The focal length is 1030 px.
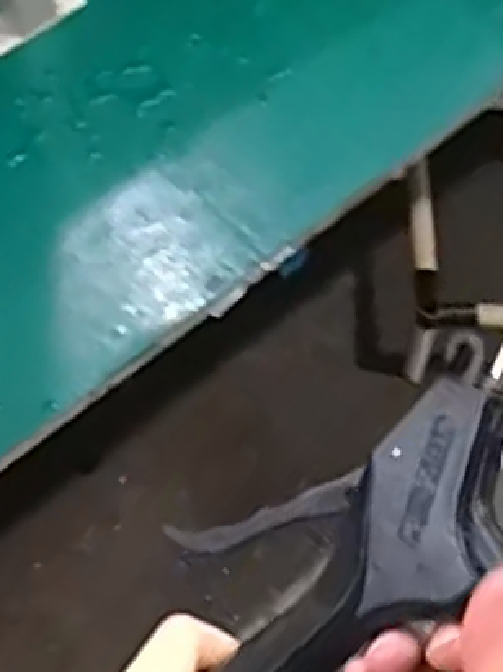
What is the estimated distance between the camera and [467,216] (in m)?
1.65

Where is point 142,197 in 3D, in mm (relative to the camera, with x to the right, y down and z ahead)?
(-85, -109, 798)

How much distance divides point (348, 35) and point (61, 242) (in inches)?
12.27

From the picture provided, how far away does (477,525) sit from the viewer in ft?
0.97

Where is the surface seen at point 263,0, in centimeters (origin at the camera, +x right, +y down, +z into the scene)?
(1.1, -29.7, 90.3)

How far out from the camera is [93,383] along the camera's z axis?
2.405 feet

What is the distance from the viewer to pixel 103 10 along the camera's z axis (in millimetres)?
898

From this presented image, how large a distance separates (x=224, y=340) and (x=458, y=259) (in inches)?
17.61

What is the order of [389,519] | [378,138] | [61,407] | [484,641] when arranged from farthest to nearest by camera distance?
1. [378,138]
2. [61,407]
3. [389,519]
4. [484,641]

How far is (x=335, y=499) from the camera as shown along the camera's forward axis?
32.6cm

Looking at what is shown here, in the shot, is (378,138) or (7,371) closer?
(7,371)

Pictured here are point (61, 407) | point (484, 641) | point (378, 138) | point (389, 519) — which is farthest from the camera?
point (378, 138)

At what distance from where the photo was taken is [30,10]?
0.86 meters

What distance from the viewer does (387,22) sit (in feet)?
2.91

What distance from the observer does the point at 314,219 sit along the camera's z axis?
0.81 meters

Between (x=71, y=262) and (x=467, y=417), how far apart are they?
514 millimetres

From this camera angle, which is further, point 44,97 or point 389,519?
point 44,97

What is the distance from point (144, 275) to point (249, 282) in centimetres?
8.0

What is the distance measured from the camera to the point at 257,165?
32.21 inches

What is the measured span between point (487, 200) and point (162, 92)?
908mm

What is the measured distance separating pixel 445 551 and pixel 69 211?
21.91 inches

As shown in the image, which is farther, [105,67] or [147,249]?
[105,67]

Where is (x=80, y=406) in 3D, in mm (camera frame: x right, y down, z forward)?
(-122, 50, 732)
